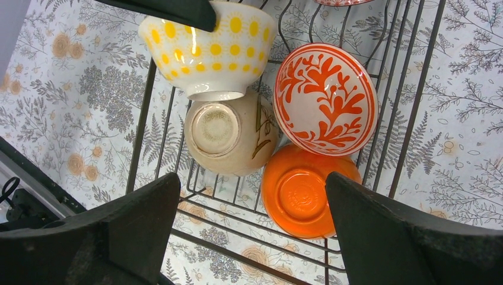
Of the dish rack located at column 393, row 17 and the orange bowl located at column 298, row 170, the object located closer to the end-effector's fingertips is the orange bowl.
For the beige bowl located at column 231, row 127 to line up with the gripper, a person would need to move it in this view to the right.
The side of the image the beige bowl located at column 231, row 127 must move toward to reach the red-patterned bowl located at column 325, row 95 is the right.
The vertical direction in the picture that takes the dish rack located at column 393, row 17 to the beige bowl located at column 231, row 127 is down.
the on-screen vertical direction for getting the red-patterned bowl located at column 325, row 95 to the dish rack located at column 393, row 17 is up
